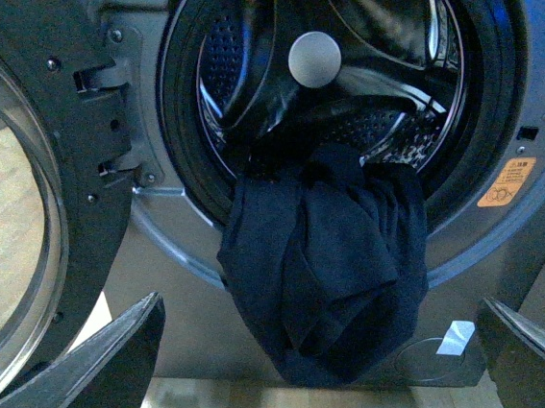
Only counting the approach direction, the garment seen at (324, 260) is forward of the fingertip plane by 0.27m.
The side-to-side move that centers the gripper on the garment seen at (324, 260) is 0.04m right.
